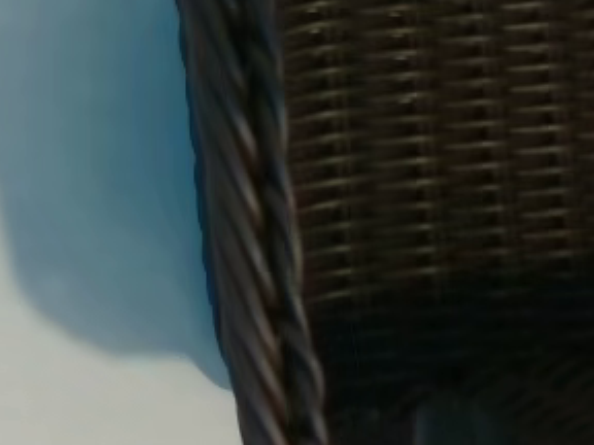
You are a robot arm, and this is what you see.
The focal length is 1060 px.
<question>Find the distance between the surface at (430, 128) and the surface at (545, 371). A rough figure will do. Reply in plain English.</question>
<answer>As the crow flies, the surface at (430, 128) to the surface at (545, 371) is 2 in.</answer>
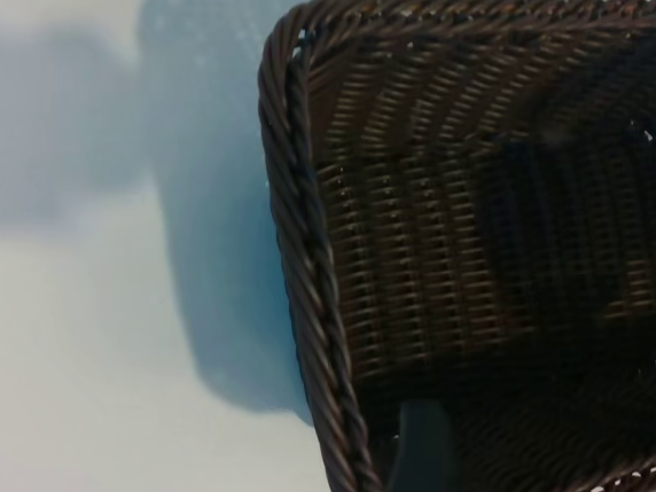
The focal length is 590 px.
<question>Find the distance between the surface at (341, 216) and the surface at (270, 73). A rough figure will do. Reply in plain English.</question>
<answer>As the crow flies, the surface at (341, 216) to the surface at (270, 73) is 3 in.</answer>
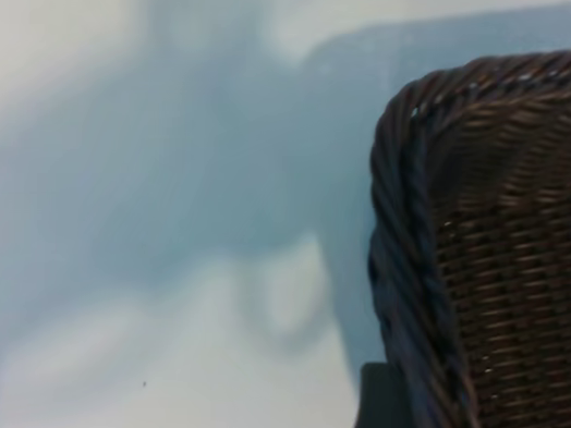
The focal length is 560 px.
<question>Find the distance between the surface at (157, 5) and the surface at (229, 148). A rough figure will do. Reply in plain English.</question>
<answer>As the crow flies, the surface at (157, 5) to the surface at (229, 148) is 2 in.</answer>
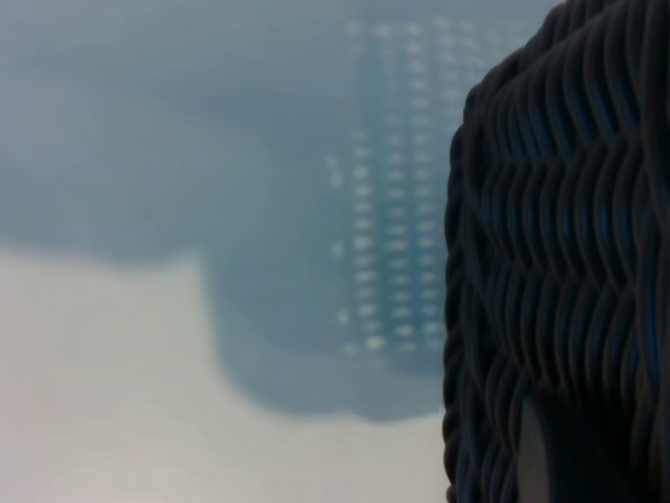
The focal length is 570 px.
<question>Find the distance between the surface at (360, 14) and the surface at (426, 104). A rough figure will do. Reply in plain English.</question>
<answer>As the crow flies, the surface at (360, 14) to the surface at (426, 104) is 1 in.</answer>
